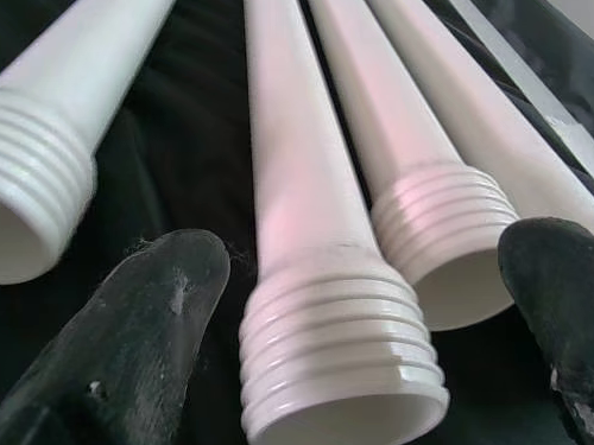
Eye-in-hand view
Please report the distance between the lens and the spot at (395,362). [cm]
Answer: 9.4
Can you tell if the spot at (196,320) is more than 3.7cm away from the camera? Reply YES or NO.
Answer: YES
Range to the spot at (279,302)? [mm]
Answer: 99
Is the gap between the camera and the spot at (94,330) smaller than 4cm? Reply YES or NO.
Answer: NO
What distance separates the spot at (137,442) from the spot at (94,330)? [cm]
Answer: 1.5
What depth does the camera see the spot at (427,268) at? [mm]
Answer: 120
